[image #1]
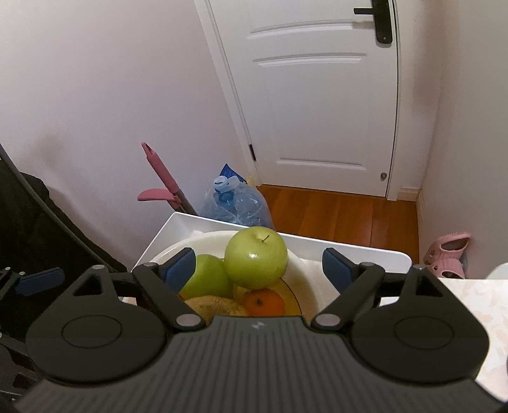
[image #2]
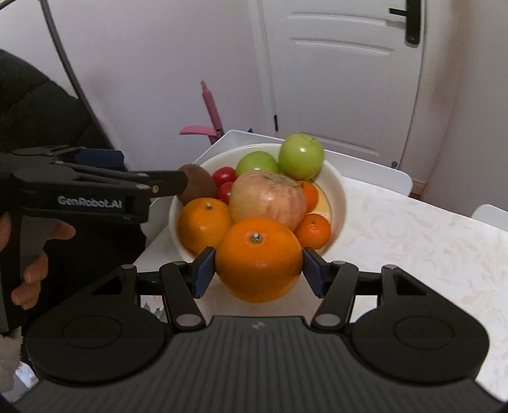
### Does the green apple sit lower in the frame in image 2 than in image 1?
No

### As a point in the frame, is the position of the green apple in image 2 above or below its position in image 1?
Above

